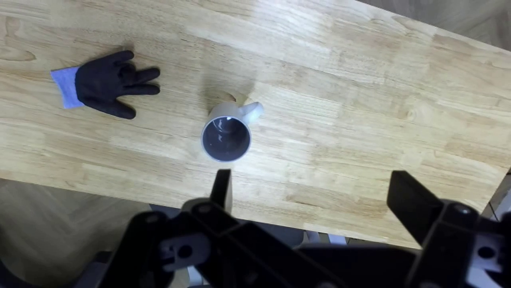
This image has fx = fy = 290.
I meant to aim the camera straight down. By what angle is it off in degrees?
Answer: Around 22°.
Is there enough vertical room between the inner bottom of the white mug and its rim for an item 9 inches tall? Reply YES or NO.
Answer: NO.
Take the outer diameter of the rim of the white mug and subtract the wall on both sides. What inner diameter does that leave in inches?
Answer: Around 3 inches.
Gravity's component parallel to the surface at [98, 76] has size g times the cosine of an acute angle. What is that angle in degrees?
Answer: Around 87°.
